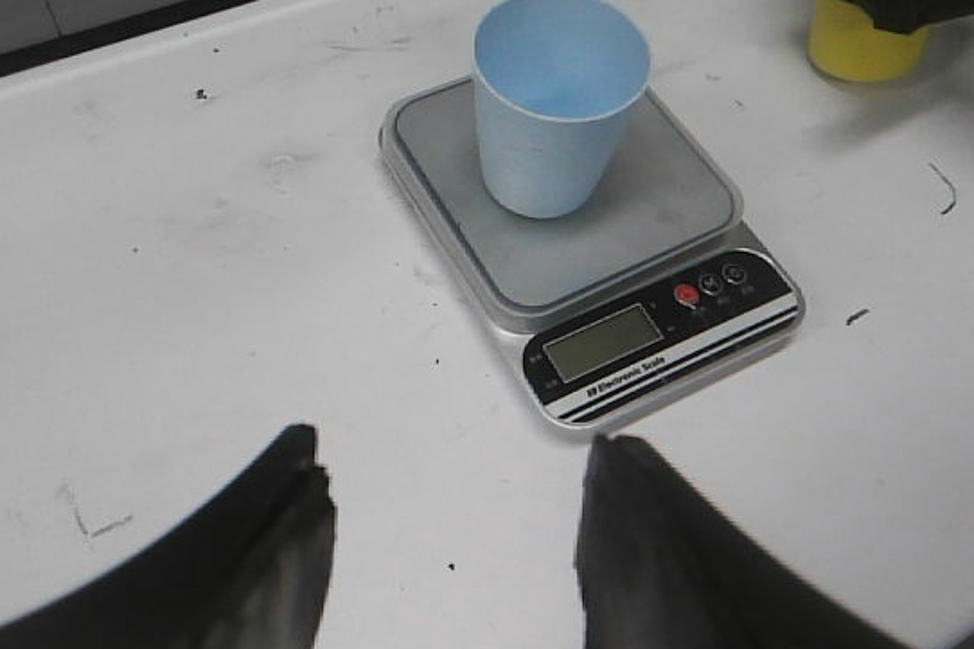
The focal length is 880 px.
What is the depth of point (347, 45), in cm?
53.4
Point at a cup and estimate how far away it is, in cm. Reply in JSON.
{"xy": [561, 58], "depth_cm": 40.6}
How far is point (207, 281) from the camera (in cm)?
43.8
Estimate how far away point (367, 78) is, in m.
0.52
